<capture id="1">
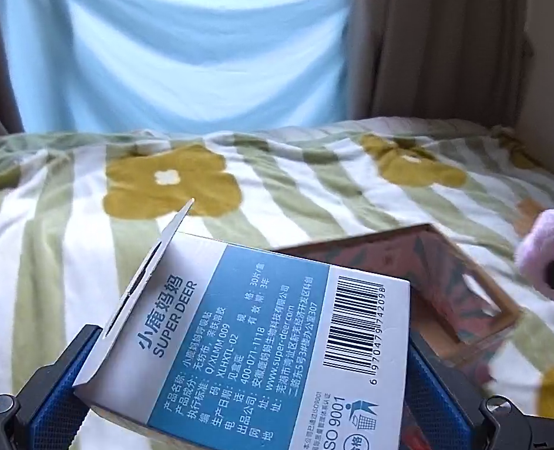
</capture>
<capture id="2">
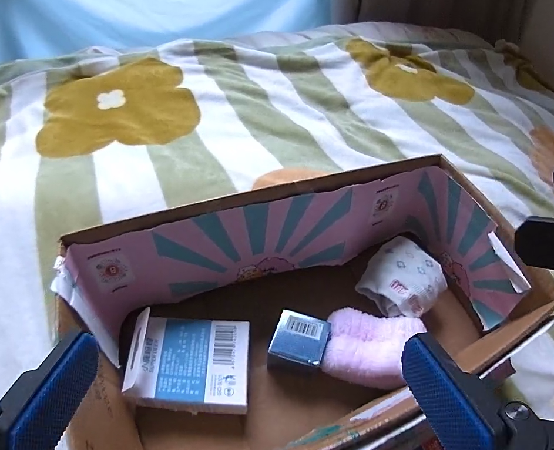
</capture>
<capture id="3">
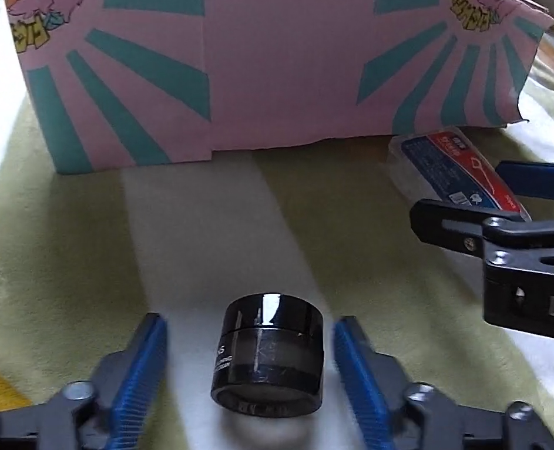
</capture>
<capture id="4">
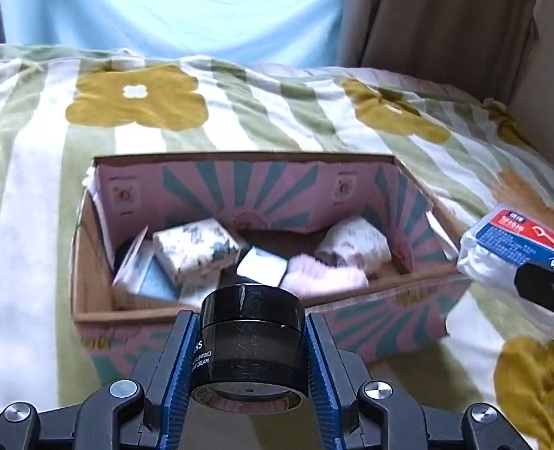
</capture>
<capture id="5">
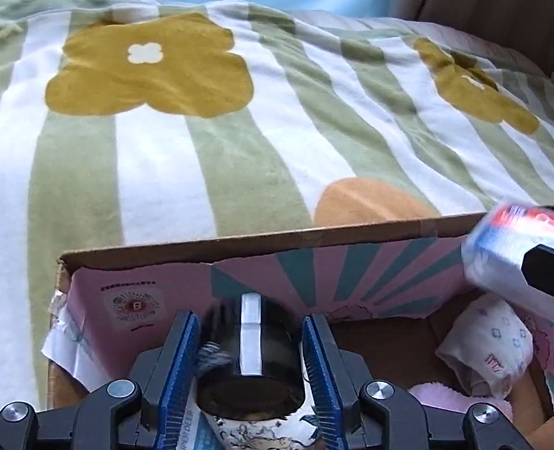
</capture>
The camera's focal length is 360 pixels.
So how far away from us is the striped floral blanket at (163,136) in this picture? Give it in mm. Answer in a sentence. That's 304 millimeters.
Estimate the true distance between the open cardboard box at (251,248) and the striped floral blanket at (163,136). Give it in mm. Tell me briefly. Roughly 197 millimeters.
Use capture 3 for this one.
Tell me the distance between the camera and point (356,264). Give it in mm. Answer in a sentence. The camera is 156 millimeters from point (356,264).
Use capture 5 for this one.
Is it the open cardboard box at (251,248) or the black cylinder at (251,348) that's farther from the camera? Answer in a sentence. The open cardboard box is the more distant one.
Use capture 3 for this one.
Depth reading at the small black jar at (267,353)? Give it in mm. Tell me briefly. Maybe 100 millimeters.
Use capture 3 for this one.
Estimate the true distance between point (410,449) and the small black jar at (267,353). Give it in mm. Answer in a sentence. They're about 50 millimeters apart.
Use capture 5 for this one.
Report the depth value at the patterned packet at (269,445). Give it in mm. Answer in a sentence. It's roughly 139 millimeters from the lens.
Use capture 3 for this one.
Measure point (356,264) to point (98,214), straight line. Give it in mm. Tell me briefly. ~117 millimeters
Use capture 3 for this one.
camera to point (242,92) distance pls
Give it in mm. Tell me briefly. Around 158 millimeters.
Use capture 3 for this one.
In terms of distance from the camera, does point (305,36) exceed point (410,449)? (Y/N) Y
